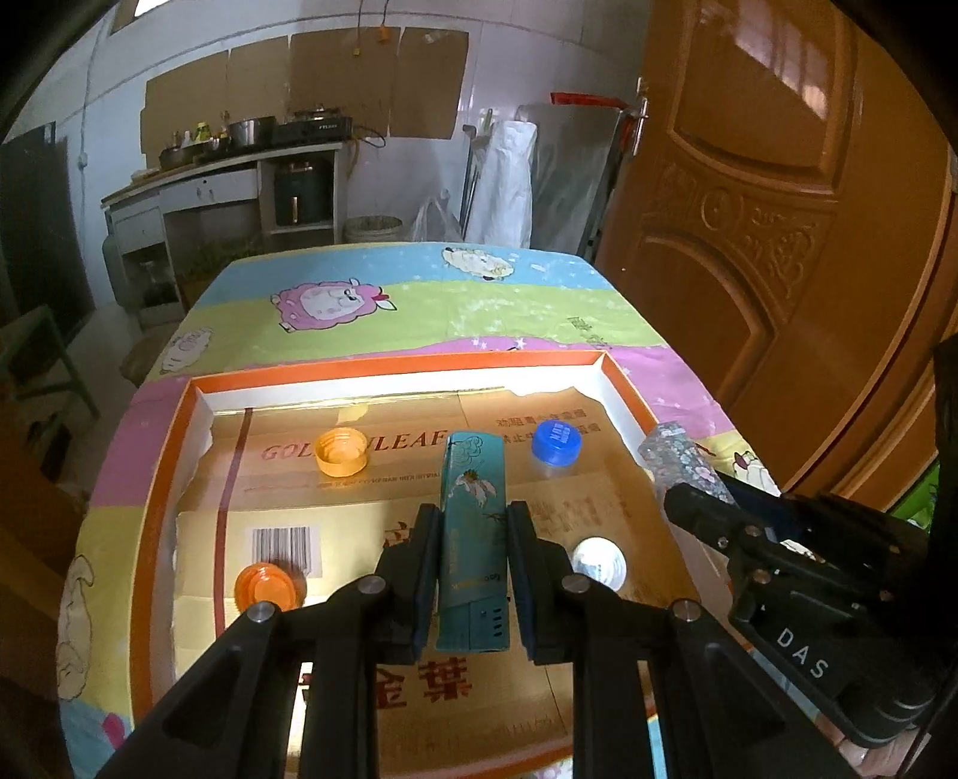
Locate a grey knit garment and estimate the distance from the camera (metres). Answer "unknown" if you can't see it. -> unknown
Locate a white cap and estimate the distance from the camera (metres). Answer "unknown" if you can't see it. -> 599,561, 0.162m
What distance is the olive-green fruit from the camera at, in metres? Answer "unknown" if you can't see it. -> unknown
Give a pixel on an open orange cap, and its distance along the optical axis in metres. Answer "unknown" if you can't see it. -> 340,450, 0.193m
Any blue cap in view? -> yep
